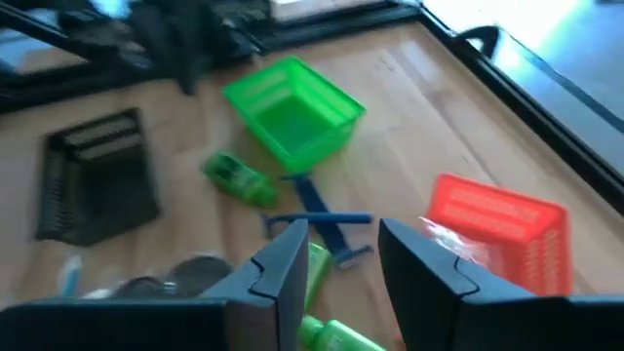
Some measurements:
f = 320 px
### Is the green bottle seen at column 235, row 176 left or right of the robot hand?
left

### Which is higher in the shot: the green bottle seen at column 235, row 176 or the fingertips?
the green bottle seen at column 235, row 176

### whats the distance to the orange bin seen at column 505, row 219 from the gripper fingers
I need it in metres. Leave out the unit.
0.259

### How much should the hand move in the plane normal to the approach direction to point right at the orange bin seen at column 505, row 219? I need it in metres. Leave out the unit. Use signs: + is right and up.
0.170, -0.092

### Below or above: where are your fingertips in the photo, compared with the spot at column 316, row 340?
above

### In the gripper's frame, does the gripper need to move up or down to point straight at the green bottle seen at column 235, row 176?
down

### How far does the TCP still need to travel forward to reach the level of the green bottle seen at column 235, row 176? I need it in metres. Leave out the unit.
0.233

